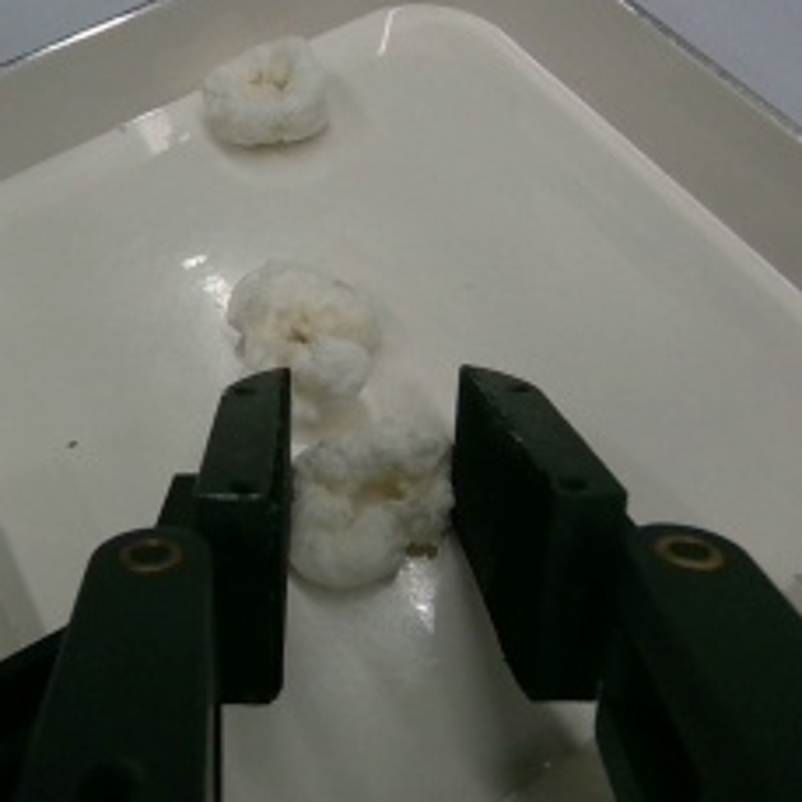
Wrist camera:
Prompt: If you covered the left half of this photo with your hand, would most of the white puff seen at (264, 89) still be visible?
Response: no

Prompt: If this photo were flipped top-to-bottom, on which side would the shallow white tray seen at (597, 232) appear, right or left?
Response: right

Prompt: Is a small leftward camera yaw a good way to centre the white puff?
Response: yes

